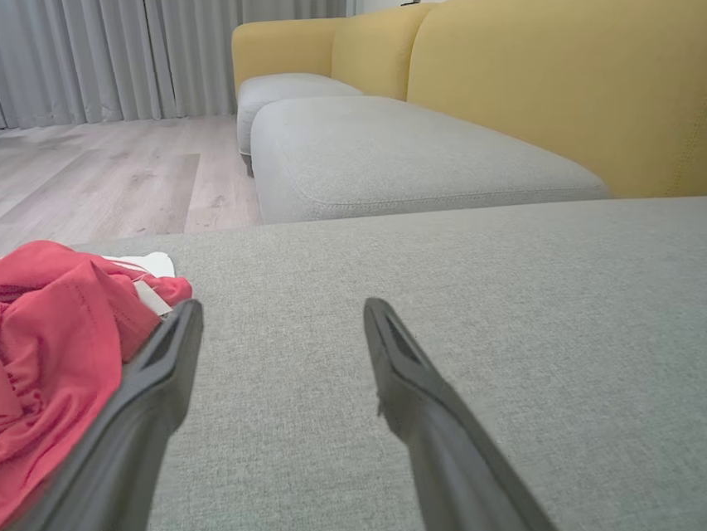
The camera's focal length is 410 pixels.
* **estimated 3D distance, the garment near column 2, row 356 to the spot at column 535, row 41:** 1140 mm
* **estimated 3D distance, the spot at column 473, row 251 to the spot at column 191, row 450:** 287 mm
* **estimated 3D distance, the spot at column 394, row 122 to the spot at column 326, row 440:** 965 mm
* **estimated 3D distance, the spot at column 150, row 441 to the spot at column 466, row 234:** 387 mm
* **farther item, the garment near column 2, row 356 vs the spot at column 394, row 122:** The spot at column 394, row 122
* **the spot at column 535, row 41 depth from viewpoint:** 989 mm
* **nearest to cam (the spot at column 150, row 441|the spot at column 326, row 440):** The spot at column 150, row 441
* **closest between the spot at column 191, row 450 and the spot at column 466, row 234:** The spot at column 191, row 450
